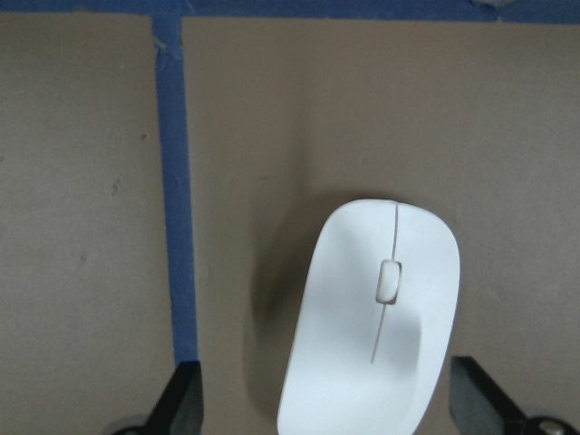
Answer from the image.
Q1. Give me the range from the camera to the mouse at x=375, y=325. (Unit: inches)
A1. 6 in

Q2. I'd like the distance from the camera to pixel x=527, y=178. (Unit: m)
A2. 0.16 m

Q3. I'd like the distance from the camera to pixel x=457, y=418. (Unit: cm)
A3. 13 cm

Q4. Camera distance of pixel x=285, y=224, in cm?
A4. 16 cm

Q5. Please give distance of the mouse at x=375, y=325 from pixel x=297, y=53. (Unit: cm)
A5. 10 cm

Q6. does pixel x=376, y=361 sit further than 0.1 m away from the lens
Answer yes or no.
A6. Yes

